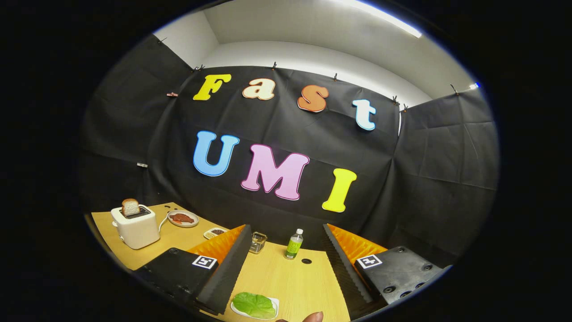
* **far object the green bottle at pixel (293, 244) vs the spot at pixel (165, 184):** the spot at pixel (165, 184)
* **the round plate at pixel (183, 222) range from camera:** 0.59 m
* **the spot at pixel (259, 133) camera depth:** 0.84 m
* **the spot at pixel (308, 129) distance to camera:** 0.84 m
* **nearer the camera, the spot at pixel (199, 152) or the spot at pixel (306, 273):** the spot at pixel (306, 273)
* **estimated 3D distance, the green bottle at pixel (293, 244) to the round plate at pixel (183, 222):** 0.60 m
